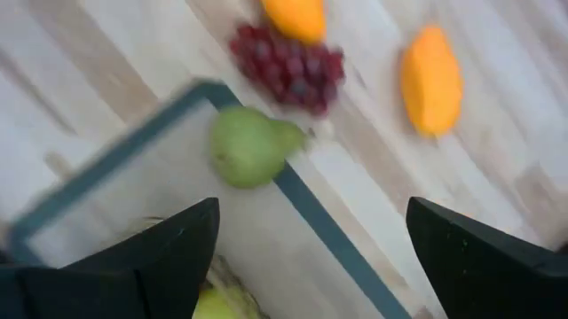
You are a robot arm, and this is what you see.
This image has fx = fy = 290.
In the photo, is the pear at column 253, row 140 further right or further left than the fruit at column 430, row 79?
left
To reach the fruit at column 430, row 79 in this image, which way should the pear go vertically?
up
